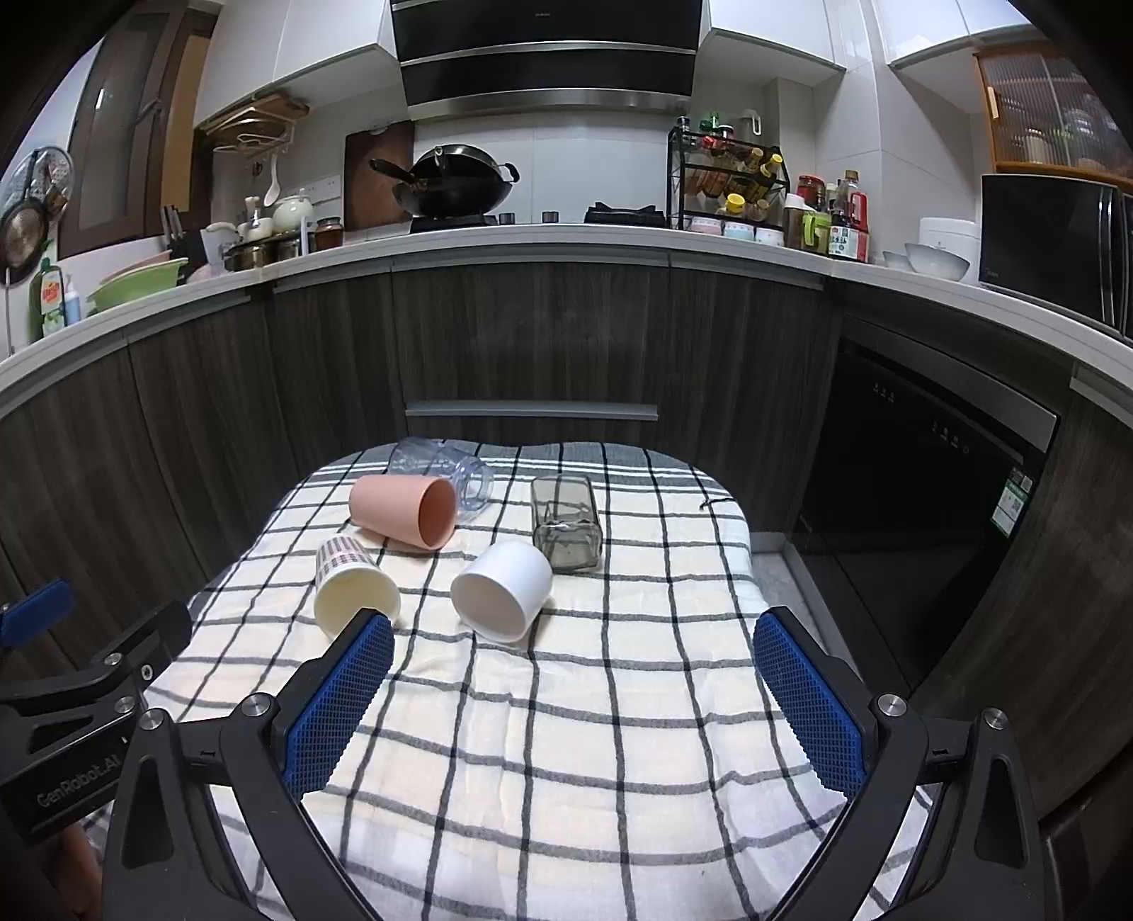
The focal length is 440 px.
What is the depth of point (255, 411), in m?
0.870
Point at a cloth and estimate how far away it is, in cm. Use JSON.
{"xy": [615, 762], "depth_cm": 24.4}
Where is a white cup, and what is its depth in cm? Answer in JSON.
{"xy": [501, 593], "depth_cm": 30.9}
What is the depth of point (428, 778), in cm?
22.5
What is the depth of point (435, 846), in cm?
18.4
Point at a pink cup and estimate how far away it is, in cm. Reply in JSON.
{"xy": [411, 509], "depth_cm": 40.3}
